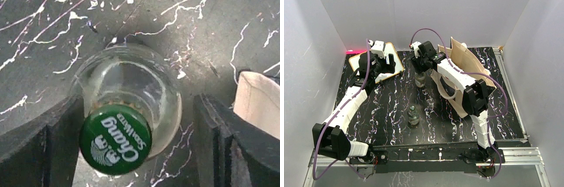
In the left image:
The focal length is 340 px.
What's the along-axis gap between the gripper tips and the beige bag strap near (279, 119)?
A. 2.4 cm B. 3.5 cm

B. 3.5 cm

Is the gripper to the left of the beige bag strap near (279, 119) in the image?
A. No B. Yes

B. Yes

